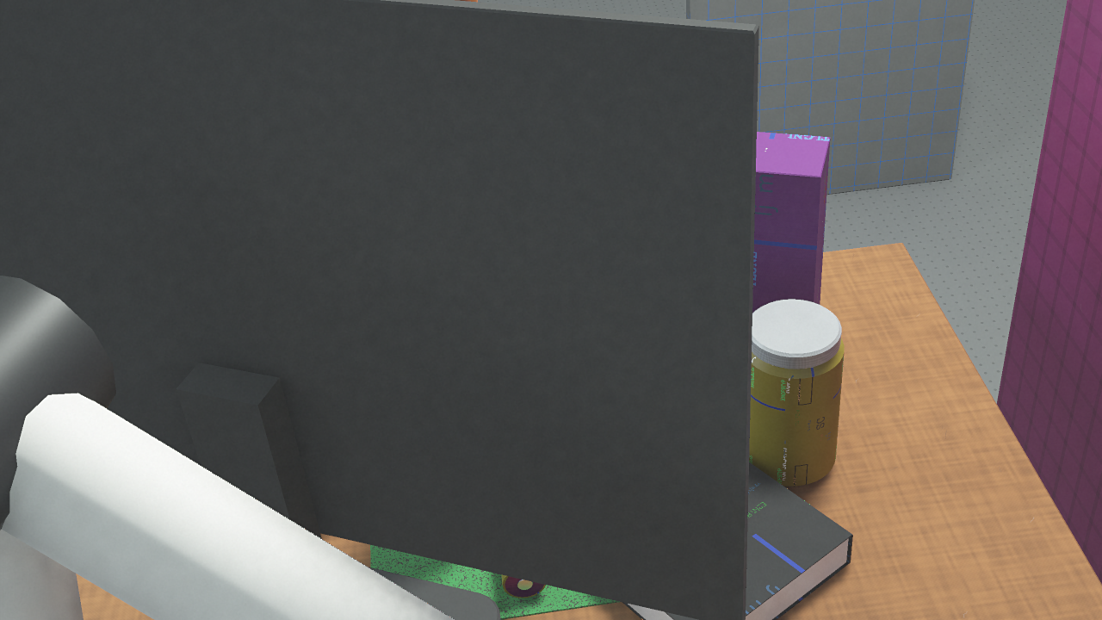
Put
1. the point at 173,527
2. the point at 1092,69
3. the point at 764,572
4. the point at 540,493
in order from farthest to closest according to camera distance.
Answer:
the point at 1092,69 > the point at 764,572 > the point at 540,493 > the point at 173,527

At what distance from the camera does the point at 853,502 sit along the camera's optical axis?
1.03 meters

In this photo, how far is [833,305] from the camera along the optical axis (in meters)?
1.23

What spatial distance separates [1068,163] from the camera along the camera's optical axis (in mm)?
1214

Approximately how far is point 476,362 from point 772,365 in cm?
34.9

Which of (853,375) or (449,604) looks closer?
(449,604)

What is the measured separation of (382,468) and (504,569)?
98 mm

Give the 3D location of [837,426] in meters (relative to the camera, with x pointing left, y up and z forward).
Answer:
(-0.227, -0.092, 1.031)

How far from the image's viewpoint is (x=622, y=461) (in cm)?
70.4

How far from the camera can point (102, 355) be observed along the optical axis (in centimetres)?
57.2

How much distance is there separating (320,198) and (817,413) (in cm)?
48.2

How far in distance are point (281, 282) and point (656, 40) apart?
272 mm

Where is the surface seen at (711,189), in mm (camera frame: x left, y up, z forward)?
(-72, 54, 580)

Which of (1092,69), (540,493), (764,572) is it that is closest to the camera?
(540,493)

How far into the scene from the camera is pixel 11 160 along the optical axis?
28.65 inches

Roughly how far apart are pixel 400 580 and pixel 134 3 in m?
0.51

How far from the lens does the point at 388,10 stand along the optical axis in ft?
1.91

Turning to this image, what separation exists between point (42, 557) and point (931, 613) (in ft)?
2.03

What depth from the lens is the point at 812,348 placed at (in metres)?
0.97

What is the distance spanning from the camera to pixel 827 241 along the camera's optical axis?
2433mm

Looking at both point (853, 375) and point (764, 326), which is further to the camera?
point (853, 375)

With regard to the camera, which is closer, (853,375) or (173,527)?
(173,527)

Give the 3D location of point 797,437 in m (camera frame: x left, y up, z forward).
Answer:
(-0.191, -0.098, 1.007)
